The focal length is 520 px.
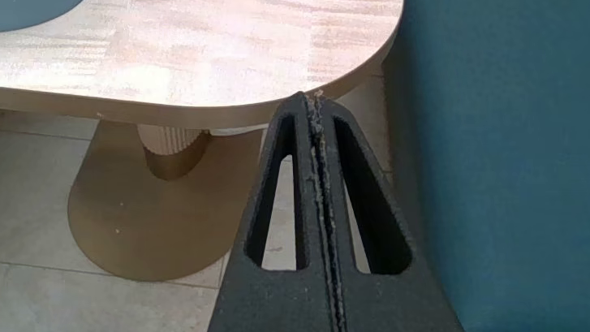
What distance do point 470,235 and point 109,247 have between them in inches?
27.94

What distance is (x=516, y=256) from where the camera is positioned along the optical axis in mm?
632

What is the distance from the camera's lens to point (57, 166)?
1158 millimetres

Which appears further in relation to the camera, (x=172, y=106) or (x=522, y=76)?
(x=522, y=76)

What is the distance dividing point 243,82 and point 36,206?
937 millimetres

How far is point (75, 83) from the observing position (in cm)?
31.1

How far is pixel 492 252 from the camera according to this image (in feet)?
2.08

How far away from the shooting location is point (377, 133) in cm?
127.3

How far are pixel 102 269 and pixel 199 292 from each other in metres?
0.20

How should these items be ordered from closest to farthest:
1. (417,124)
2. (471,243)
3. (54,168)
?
(471,243)
(417,124)
(54,168)

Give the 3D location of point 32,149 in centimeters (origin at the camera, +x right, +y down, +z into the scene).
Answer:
(-61.0, -3.8, 117.8)

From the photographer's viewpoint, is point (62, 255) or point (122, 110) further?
point (62, 255)

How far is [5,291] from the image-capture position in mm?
980

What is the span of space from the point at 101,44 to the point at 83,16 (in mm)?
35

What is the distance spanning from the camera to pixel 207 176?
1.17m

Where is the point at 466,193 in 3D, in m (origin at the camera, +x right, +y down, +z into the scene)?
(0.215, 0.034, 0.682)

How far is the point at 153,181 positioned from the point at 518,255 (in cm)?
77.1

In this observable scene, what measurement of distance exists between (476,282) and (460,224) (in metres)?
0.08

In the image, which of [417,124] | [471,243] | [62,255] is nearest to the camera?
[471,243]

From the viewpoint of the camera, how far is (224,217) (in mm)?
1112

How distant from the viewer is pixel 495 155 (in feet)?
2.36

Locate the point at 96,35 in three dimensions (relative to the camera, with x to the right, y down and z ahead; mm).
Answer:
(-134, -88, 341)

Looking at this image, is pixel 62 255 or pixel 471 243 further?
pixel 62 255
